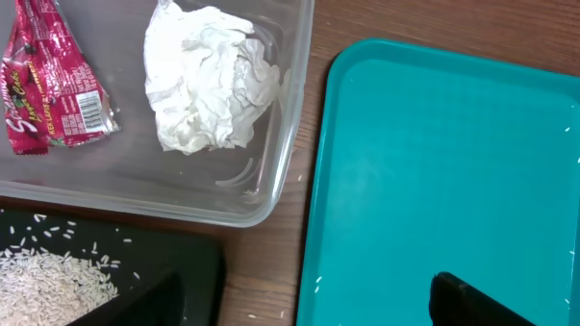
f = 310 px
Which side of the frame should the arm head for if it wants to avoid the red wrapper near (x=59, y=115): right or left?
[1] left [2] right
[2]
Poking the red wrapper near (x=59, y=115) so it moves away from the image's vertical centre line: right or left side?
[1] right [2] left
[1]
